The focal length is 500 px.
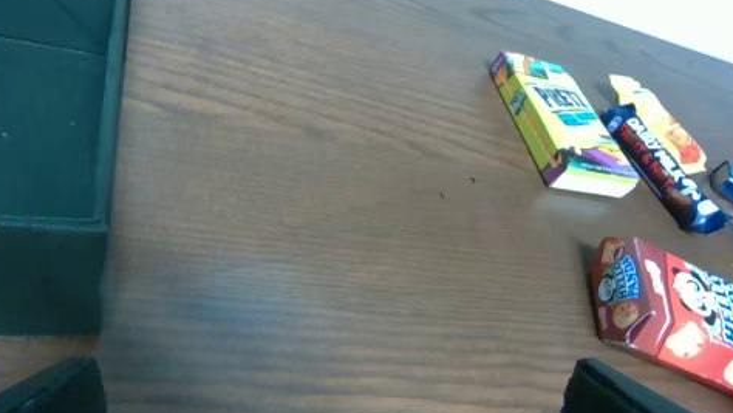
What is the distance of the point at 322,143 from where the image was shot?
12.95 inches

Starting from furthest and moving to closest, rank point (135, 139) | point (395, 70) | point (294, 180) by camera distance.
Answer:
point (395, 70) > point (294, 180) > point (135, 139)

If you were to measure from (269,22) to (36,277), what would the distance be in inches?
11.37

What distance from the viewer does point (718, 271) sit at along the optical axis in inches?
17.29

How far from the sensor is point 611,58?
2.178 ft

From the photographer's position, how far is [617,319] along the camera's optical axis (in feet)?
1.046

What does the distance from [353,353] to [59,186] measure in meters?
0.164

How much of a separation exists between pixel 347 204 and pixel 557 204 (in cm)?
18.5

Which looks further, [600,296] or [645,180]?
[645,180]

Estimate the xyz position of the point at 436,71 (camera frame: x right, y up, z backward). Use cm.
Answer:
(6.1, 11.9, -44.9)

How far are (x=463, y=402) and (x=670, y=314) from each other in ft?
0.459

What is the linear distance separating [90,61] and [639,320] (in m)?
0.358

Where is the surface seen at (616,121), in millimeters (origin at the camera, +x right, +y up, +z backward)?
(241, 83, -505)

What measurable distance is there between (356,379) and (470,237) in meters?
0.135

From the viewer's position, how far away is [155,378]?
0.199 metres

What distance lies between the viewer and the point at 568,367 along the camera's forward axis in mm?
300

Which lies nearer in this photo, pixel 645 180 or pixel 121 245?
pixel 121 245

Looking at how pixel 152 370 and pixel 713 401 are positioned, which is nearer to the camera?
pixel 152 370

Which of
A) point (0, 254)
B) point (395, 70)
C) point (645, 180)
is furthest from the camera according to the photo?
point (645, 180)

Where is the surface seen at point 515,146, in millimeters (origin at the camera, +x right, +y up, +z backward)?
(123, 50, -427)

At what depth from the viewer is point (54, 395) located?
76mm

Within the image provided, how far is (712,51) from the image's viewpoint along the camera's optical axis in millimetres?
904

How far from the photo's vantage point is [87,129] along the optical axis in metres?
0.257
